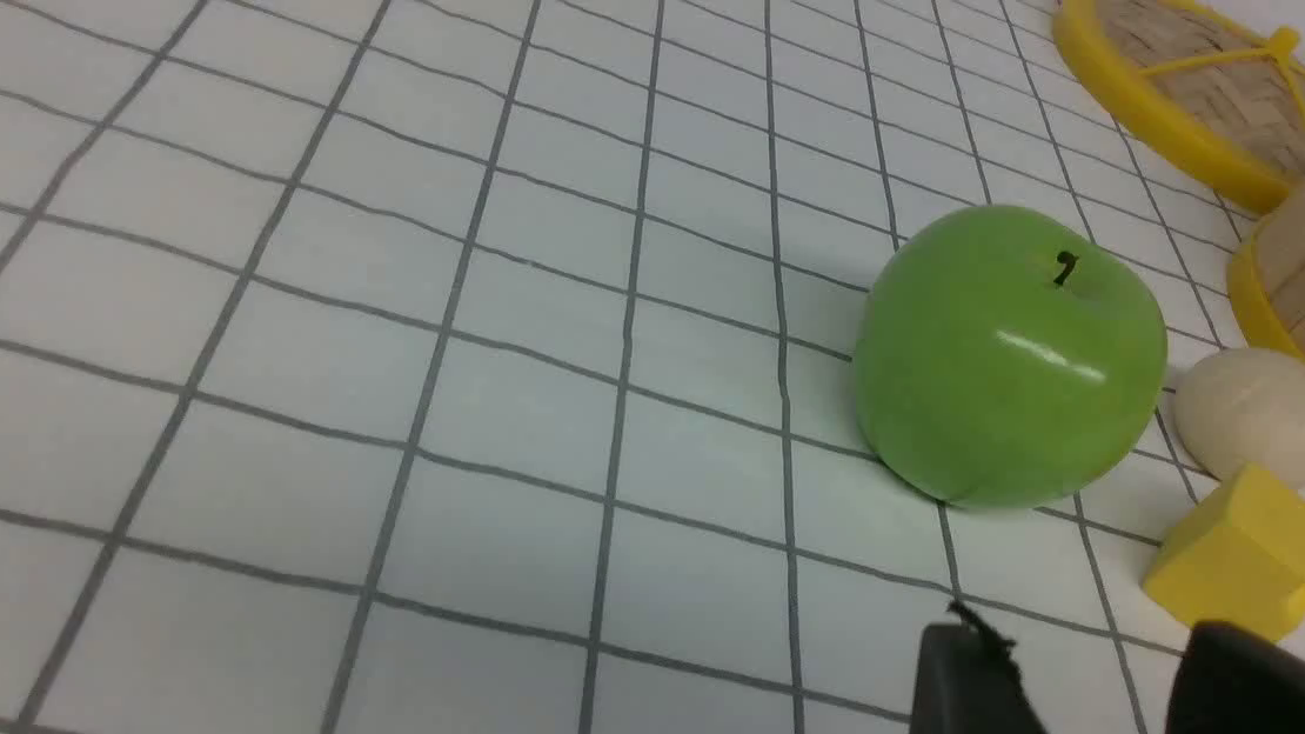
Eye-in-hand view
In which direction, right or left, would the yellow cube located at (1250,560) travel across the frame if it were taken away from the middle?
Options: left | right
right
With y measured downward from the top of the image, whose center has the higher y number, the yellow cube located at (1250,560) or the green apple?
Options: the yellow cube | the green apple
the yellow cube
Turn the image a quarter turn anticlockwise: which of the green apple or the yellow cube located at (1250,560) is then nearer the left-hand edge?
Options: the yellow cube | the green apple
the green apple
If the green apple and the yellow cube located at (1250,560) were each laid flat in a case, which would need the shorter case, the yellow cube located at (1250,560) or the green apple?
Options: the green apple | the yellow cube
the yellow cube
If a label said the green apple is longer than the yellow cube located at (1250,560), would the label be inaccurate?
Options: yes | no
no
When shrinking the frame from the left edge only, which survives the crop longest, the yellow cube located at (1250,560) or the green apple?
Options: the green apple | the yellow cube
the yellow cube
